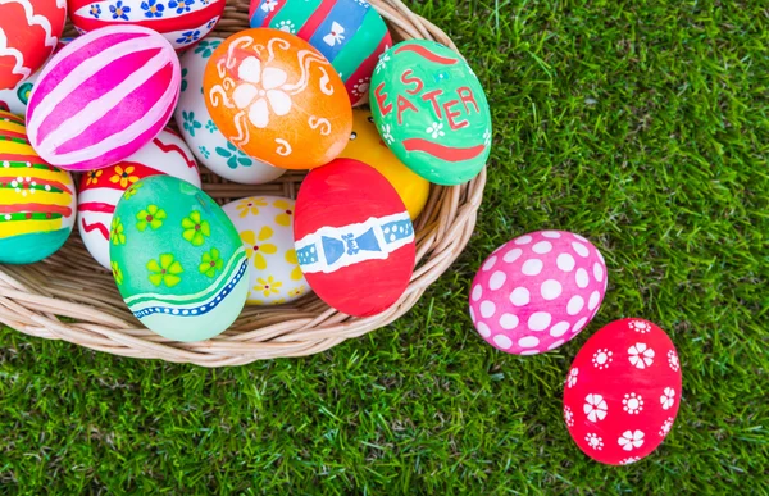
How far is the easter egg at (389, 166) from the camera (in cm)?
55.1
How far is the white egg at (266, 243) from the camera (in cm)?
54.7
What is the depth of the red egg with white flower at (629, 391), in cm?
57.1
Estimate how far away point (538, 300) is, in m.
0.565
